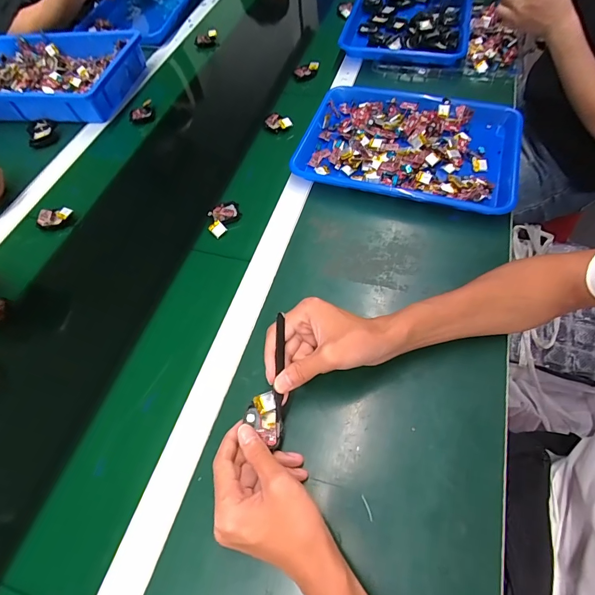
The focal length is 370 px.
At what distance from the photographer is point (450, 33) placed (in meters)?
0.720

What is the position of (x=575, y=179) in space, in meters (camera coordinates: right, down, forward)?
(0.596, -0.253, 0.770)

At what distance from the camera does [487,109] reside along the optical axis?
0.607 m

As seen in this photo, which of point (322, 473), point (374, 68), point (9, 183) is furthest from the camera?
point (374, 68)

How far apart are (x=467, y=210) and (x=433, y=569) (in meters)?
0.428

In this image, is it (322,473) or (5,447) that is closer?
(322,473)

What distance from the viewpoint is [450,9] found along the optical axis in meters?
0.786

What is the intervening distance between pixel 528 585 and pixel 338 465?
0.206 m

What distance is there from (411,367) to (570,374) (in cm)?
46.5

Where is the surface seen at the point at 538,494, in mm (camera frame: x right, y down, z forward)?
(279, 228, 418)

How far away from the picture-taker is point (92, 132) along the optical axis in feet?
2.385

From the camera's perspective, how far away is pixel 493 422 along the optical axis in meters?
0.374

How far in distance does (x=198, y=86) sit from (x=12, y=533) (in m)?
2.407

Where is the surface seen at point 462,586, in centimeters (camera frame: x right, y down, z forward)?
(14.2, 24.7, 31.1)

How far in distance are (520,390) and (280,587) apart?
0.587 m

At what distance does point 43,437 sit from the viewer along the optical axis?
2.614 ft

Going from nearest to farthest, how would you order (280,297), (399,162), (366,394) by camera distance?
(366,394) → (280,297) → (399,162)

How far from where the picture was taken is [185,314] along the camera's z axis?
46.9cm

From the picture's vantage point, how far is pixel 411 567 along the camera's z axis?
1.060ft

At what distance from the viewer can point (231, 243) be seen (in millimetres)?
545

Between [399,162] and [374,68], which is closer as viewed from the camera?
[399,162]

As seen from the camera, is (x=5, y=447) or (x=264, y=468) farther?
(x=5, y=447)

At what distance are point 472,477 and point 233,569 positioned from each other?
23.8 centimetres
